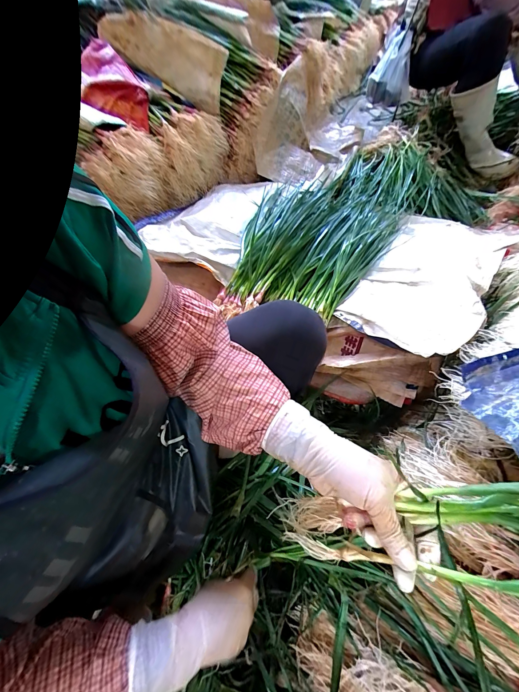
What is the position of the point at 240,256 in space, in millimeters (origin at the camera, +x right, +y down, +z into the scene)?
(-54, -251, 780)

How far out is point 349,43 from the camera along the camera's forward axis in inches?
51.37

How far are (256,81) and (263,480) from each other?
4.024 ft

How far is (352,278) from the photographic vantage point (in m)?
0.71

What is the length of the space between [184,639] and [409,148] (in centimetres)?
135.7

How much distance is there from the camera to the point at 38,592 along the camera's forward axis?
20.0 centimetres

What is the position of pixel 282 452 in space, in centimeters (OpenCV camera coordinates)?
(2.6, 11.9, 30.4)

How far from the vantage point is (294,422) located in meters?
0.30

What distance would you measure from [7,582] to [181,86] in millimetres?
1343

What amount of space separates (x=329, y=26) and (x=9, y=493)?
6.716 feet

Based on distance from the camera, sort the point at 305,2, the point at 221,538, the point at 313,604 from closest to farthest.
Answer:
the point at 313,604, the point at 221,538, the point at 305,2

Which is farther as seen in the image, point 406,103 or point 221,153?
point 406,103

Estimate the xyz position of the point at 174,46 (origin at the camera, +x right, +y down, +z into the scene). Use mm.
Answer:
(-280, -983, 914)

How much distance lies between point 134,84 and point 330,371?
42.92 inches

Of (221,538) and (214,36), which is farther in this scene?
(214,36)

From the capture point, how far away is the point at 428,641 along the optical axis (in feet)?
1.01

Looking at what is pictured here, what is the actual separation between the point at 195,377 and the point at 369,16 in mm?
2040

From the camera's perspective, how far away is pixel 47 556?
0.20 meters

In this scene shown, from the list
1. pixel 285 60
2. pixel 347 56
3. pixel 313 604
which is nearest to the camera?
pixel 313 604

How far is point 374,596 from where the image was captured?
0.37m

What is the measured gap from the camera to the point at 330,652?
359 millimetres

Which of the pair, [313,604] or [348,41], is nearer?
[313,604]

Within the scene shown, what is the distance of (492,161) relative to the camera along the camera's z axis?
3.519 feet
